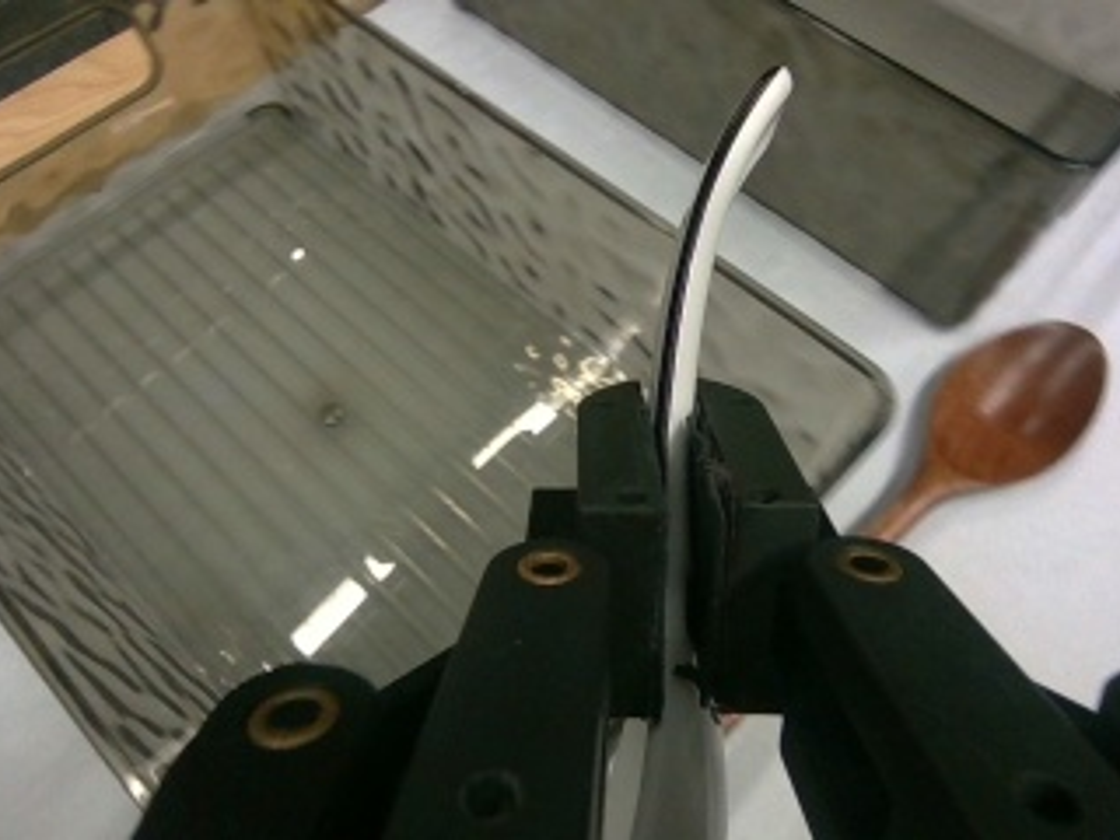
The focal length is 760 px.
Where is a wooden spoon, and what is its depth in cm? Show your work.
Pixel: (1020, 386)
Opposite edges: (949, 368), (1005, 481)
Apparent size = sqrt((1005 - 949)**2 + (481 - 368)**2) = 126 px
Physical size ~ 3.8 cm
Depth = focal length * physical size / apparent size = 760 * 3.8 / 126 = 22.9 cm
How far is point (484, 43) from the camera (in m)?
0.32
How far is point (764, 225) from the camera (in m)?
0.28
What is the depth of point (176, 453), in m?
0.23
